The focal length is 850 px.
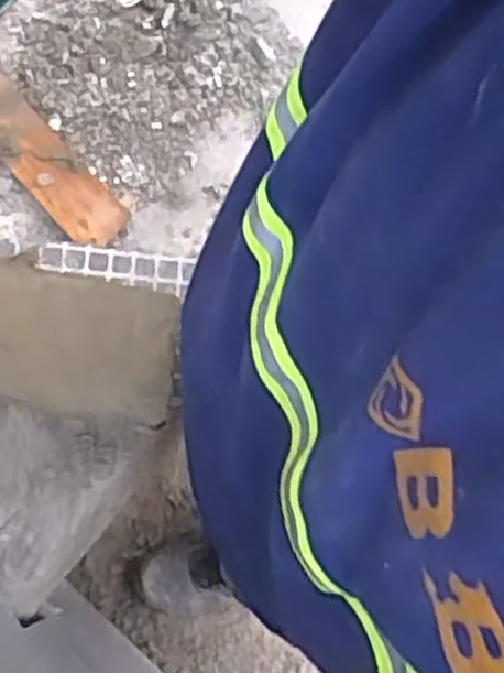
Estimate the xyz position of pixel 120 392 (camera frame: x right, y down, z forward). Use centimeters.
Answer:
(-10.0, 3.9, 64.8)

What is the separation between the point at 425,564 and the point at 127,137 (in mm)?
625

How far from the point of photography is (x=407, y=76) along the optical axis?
265mm

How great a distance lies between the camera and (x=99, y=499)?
742mm

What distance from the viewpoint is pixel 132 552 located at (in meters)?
1.428

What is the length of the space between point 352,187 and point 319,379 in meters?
0.081

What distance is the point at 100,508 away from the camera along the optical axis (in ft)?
2.461

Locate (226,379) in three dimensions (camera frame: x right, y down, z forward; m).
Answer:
(-0.017, 0.023, 0.519)

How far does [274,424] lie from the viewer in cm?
45.4

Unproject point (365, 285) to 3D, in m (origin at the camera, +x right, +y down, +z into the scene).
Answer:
(0.038, -0.018, 0.296)

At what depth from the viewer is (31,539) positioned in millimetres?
718

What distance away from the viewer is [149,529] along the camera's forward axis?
1443mm

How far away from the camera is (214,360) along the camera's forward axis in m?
0.547

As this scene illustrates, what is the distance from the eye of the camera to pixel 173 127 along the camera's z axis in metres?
0.833
